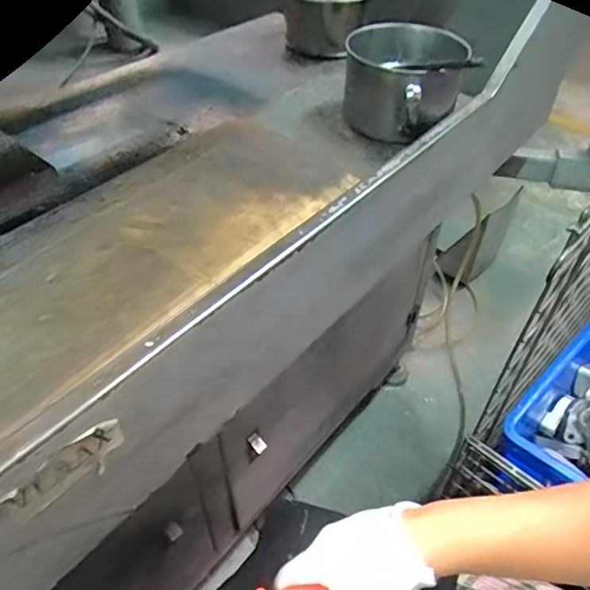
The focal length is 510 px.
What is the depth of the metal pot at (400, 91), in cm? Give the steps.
Endpoints: (345, 74), (469, 74)
Physical span ~ 13.5 cm
Apparent span = 469 - 345 = 124 px
Distance from the camera = focal length * physical span / apparent span = 510 * 13.5 / 124 = 55.5 cm
